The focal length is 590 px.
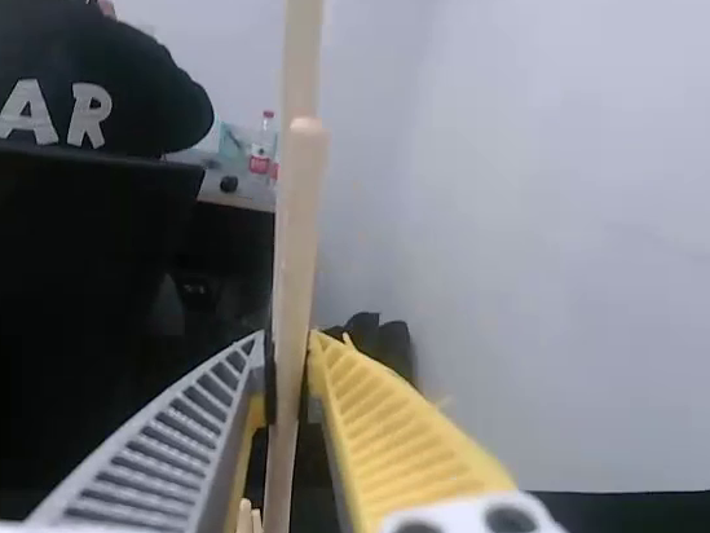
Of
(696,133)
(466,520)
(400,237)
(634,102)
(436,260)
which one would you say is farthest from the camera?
(400,237)

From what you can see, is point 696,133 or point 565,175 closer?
point 696,133

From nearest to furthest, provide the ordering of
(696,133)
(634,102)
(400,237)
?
(696,133)
(634,102)
(400,237)

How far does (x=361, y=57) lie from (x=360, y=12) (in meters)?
0.126

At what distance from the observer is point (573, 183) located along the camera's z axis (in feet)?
2.492

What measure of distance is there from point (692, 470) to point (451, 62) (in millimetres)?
743

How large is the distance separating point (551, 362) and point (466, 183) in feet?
1.126

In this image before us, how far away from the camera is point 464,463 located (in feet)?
0.297

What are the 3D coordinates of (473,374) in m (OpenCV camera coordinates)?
(0.188, 0.170, 0.943)

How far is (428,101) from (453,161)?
162 millimetres

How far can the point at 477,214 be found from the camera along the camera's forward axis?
3.116 ft

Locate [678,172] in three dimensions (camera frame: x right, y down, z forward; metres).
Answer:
(0.335, -0.097, 0.619)

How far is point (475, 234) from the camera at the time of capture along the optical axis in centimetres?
95.5

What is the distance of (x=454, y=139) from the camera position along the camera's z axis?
3.364ft

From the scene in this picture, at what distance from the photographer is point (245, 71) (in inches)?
77.73

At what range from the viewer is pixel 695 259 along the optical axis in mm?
595

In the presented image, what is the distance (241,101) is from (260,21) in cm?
27.2

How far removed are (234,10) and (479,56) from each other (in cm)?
122.3

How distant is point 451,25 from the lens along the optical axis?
3.466ft

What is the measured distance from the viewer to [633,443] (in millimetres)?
654

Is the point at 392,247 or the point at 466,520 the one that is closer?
the point at 466,520

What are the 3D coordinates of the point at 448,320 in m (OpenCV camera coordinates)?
(0.159, 0.092, 1.017)

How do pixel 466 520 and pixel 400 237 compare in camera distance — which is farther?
pixel 400 237
